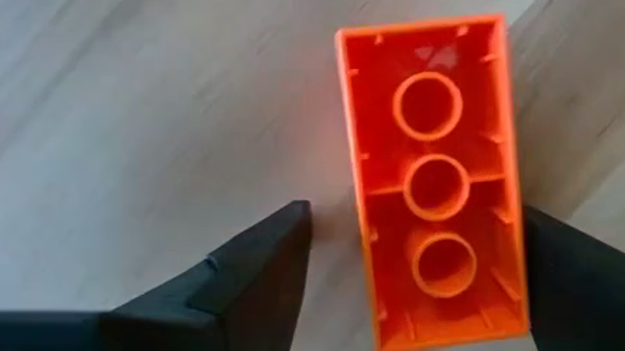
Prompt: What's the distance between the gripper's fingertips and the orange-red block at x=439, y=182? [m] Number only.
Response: 0.021

